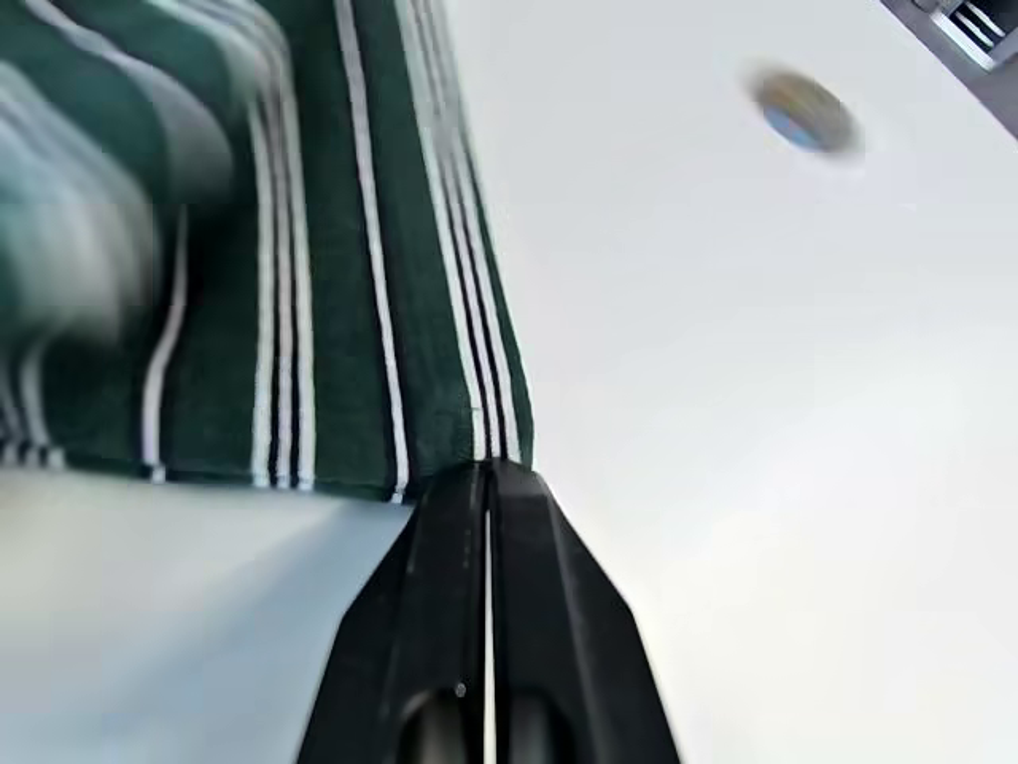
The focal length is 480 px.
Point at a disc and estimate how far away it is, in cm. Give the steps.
Pixel: (805, 112)
Opposite edges: (755, 74), (853, 150)
Span in pixels = sqrt((853 - 755)^2 + (150 - 74)^2) = 124 px
Real span ≈ 5.7 cm
Distance = focal length * real span / span in pixels = 480 * 5.7 / 124 = 22.1 cm
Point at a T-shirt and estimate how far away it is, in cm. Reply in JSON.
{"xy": [320, 287], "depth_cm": 11.2}
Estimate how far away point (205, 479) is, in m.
0.099
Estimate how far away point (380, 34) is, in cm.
15.0
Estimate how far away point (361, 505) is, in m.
0.099
